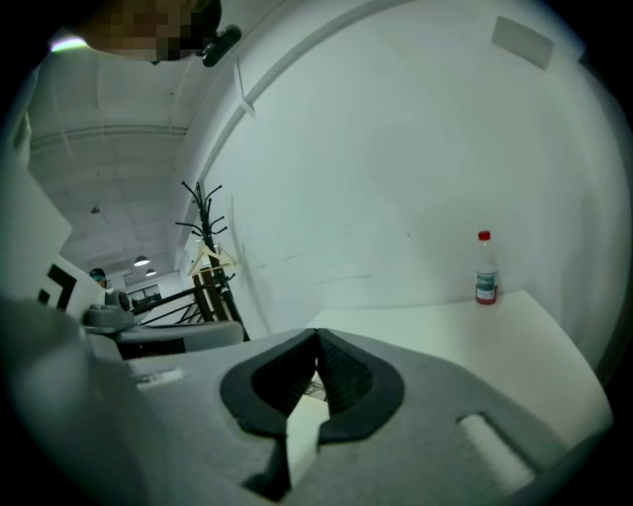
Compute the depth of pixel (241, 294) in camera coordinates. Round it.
130 centimetres or so.
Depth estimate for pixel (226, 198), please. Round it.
114 centimetres from the camera.
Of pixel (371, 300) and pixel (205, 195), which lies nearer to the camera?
The closer one is pixel (371, 300).
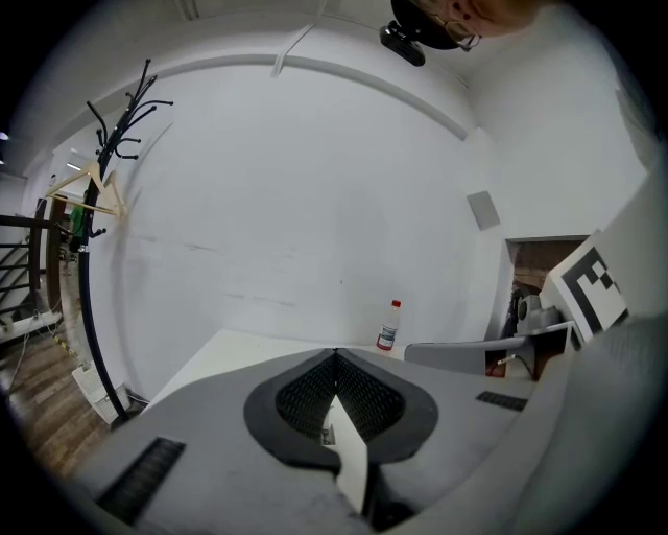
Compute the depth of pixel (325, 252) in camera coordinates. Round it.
61 centimetres or so.
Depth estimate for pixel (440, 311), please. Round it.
75 centimetres from the camera.
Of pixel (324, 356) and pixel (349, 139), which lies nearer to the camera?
The closer one is pixel (324, 356).
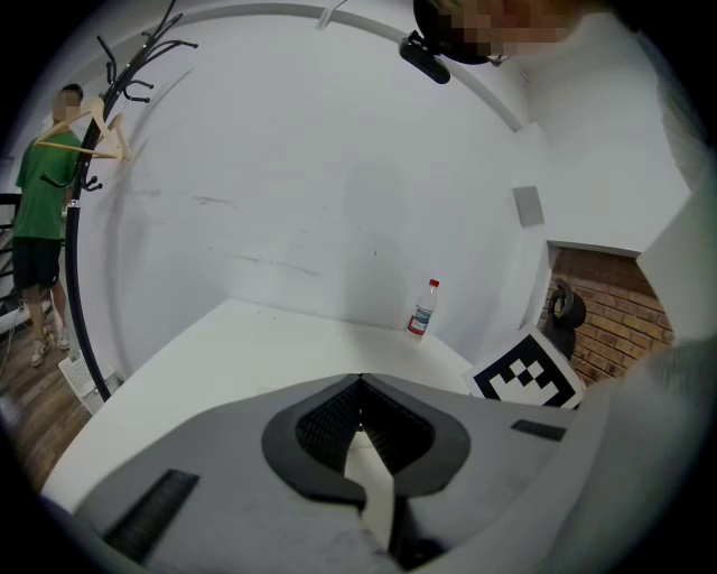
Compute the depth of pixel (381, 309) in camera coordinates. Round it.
63 centimetres or so.
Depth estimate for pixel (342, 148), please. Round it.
48 centimetres from the camera.
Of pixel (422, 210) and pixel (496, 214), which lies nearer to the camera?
The closer one is pixel (422, 210).
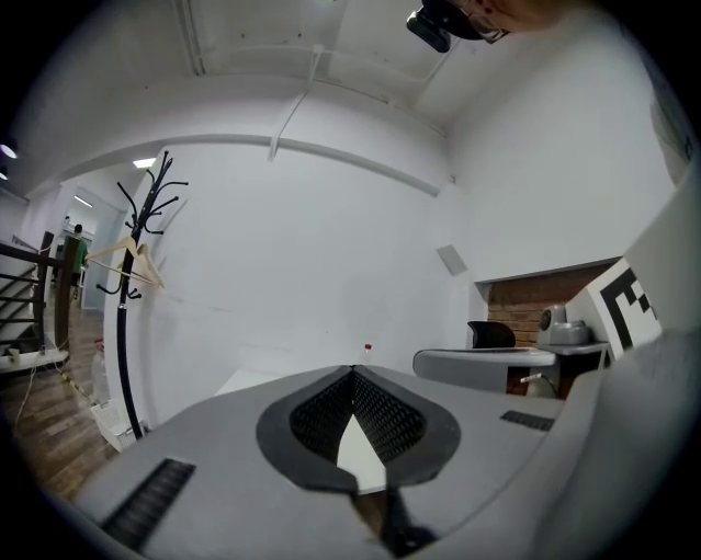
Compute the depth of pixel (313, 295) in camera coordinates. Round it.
88 centimetres or so.
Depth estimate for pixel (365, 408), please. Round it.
9 centimetres from the camera.
